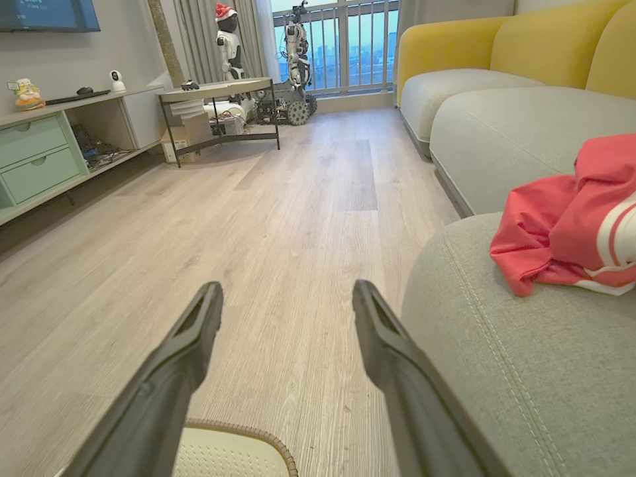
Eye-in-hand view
1. How far is the small table at (224, 89) from me, looking through this camera?
A. 7.04 meters B. 3.91 meters C. 2.17 meters D. 1.21 meters
C
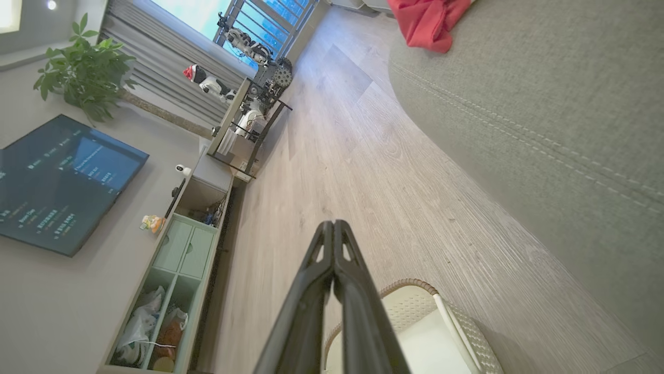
2. How far is the television at (56, 183) from me, looking through this camera?
A. 3.11 meters B. 1.79 meters
B
